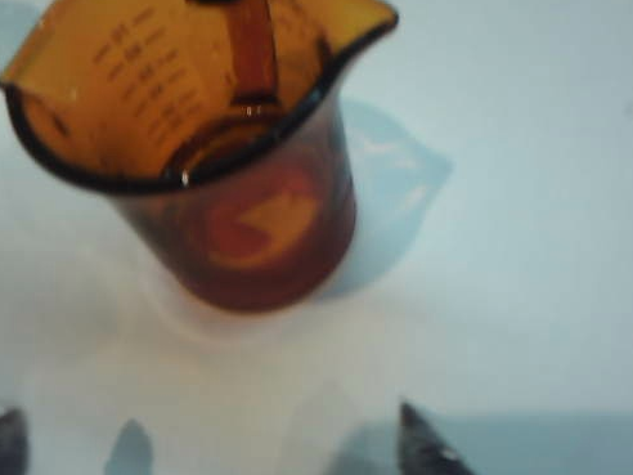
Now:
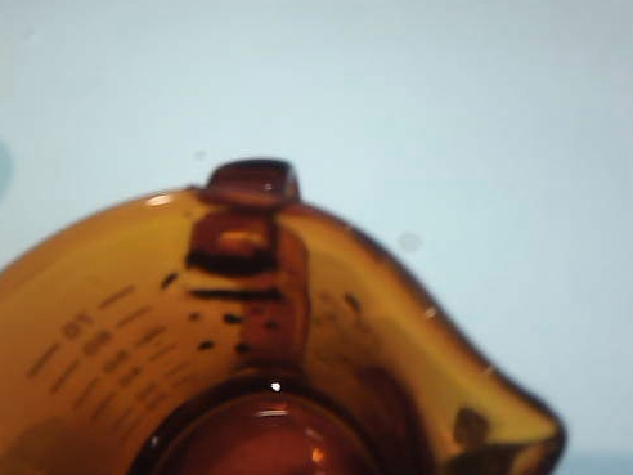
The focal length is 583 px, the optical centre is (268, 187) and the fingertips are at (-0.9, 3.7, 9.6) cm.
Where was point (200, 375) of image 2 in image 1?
[203, 106]
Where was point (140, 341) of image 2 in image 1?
[161, 61]
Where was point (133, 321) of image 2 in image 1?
[155, 39]
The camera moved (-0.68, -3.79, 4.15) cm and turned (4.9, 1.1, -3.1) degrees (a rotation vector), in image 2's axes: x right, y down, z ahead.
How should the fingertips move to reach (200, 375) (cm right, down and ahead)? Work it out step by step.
Same point in image 1: (203, 106)
Lens distortion: small
With the camera's turn undone = (203, 106) rotated by (-4.9, -1.1, 3.1) degrees = (195, 153)
Shift in y = 153 - 375 = -222 px
Pixels from centre = 153 - 187 = -34 px
Depth = (focal length * move down - pixels from centre * move ahead) / shift = (583 * (-3.79) - (-34) * 4.15) / (-222) = (-2209.57 - (-141.1)) / (-222) = -2068.47 / (-222) = 9.3 cm
Right of the camera = (x - centre x) * depth / focal length = (200 - 268) * 9.3 / 583 = -1.1 cm
Down from the camera = (y - centre y) * depth / focal length = (375 - 187) * 9.3 / 583 = 3.0 cm
Offset = (right, down, depth) - fingertips = (-1.1, 3.0, 9.3) - (-0.9, 3.7, 9.6) = (-0.2, -0.7, -0.3) cm
Would the fingertips close on that exact spot? yes
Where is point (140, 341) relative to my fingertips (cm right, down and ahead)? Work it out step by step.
Same point in image 1: (161, 61)
Lens distortion: small
With the camera's turn undone = (161, 61) rotated by (-4.9, -1.1, 3.1) degrees = (157, 106)
Shift in y = 106 - 341 = -235 px
Pixels from centre = 106 - 187 = -81 px
Depth = (focal length * move down - pixels from centre * move ahead) / shift = (583 * (-3.79) - (-81) * 4.15) / (-235) = (-2209.57 - (-336.15)) / (-235) = -1873.42 / (-235) = 8.0 cm
Right of the camera = (x - centre x) * depth / focal length = (140 - 268) * 8.0 / 583 = -1.8 cm
Down from the camera = (y - centre y) * depth / focal length = (341 - 187) * 8.0 / 583 = 2.1 cm
Offset = (right, down, depth) - fingertips = (-1.8, 2.1, 8.0) - (-0.9, 3.7, 9.6) = (-0.9, -1.6, -1.6) cm
Would the fingertips close on that exact spot? no
